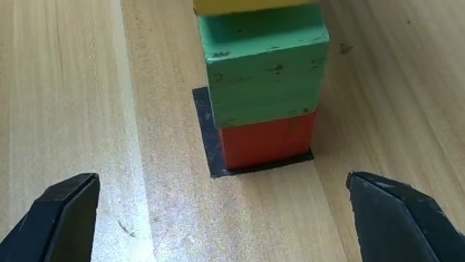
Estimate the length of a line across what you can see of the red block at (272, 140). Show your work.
Physical size ~ 4.0 cm
Edges: (223, 150), (313, 133)
Size in the image = sqrt((313 - 223)**2 + (150 - 133)**2) = 92 px
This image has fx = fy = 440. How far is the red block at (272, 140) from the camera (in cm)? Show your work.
Depth = focal length * physical size / size in the image = 440 * 4.0 / 92 = 19.1 cm
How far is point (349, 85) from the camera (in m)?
0.222
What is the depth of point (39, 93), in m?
0.248
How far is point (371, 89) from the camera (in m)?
0.218
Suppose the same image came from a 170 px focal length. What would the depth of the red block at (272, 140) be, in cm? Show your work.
Depth = focal length * physical size / size in the image = 170 * 4.0 / 92 = 7.4 cm
